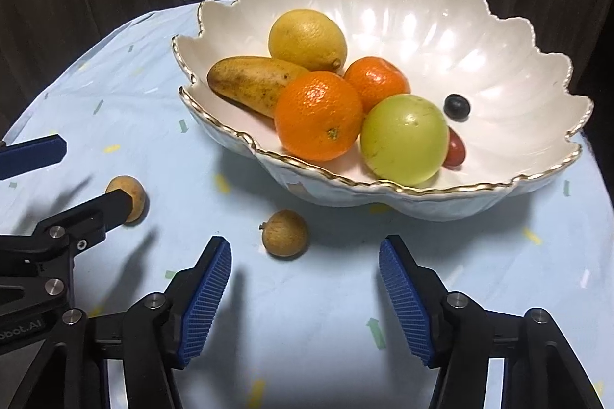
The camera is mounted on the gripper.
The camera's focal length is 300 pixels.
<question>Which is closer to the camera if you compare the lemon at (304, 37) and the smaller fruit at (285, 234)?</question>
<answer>The smaller fruit is nearer the lens.</answer>
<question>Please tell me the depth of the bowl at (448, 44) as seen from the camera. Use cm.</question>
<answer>25.1 centimetres, roughly.</answer>
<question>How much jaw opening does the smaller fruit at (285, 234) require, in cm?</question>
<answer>About 2.3 centimetres across.</answer>
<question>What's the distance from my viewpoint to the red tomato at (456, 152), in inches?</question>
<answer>That's 6.5 inches.</answer>
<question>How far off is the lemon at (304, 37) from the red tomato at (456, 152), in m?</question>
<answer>Straight line: 0.122 metres.</answer>
